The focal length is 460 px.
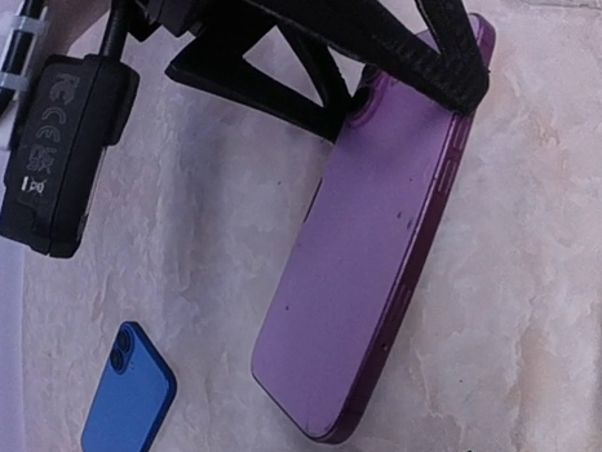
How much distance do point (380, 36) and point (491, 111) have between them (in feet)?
0.303

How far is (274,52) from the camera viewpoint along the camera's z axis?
0.255m

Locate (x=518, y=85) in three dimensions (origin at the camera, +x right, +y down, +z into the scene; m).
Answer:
(0.089, -0.059, 0.168)

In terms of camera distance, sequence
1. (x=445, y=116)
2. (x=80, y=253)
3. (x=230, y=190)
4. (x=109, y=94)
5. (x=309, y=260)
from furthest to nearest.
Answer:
1. (x=80, y=253)
2. (x=230, y=190)
3. (x=309, y=260)
4. (x=445, y=116)
5. (x=109, y=94)

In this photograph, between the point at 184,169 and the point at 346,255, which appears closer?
the point at 346,255

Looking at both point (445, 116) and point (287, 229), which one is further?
point (287, 229)

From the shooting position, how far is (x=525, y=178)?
0.162 m

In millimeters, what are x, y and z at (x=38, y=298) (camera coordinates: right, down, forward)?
(-279, 74, 425)

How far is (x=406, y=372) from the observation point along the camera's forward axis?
18.1cm

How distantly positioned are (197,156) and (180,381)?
0.142 metres

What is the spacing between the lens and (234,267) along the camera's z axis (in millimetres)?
250

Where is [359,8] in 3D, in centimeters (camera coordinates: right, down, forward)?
(1.4, -5.1, 9.8)

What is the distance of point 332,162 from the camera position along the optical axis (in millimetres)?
183

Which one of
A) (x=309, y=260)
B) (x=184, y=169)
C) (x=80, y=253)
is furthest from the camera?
(x=80, y=253)

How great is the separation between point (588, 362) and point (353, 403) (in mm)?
92

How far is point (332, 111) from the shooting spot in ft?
0.606

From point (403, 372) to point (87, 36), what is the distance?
18.53 inches

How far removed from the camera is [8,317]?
47.5 centimetres

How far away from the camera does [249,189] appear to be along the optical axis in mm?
251

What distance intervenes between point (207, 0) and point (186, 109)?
0.631 ft

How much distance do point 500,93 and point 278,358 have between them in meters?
0.138

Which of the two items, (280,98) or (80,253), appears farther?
(80,253)

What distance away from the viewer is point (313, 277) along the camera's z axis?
15.9 centimetres
